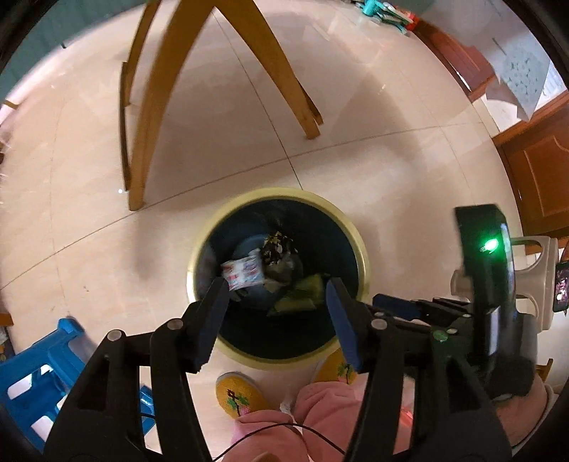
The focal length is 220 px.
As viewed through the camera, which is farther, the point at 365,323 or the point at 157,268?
the point at 157,268

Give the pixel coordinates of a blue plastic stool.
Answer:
(39, 366)

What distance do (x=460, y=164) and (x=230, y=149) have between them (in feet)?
3.27

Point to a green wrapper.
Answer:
(299, 297)

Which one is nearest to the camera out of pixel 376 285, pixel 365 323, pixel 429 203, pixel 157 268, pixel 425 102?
pixel 365 323

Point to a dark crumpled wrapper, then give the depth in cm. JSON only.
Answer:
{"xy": [277, 247], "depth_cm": 44.4}

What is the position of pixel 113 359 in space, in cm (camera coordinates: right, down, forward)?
(-6.0, 4.9, 5.1)

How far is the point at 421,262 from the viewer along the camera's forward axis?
0.60m

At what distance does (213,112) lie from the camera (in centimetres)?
58.4

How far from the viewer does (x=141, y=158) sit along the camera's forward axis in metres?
0.32

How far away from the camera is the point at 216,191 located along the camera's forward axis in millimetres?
545

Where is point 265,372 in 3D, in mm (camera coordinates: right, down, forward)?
(-33, 389, 475)

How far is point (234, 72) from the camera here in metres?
0.62

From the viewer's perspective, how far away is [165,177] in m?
0.53

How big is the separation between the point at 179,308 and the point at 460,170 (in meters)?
1.21

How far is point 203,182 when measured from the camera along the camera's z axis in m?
0.54

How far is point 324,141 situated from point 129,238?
24.35 inches

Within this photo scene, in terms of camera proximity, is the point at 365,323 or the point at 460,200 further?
the point at 460,200

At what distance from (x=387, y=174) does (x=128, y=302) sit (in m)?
0.85

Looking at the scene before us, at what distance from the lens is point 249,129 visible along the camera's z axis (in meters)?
0.59
